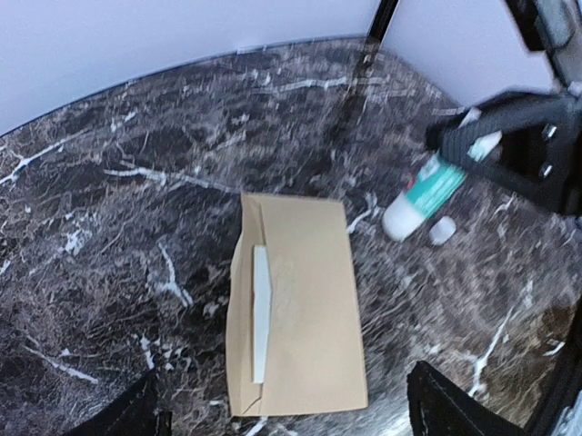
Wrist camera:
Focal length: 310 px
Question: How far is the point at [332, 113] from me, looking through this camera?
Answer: about 44.2 cm

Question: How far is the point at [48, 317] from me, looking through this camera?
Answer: about 22.5 cm

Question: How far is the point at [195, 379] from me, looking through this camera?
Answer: about 22.8 cm

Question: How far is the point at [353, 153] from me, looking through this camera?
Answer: about 40.2 cm

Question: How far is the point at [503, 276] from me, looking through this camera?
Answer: about 33.8 cm

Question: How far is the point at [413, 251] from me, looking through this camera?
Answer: about 33.4 cm

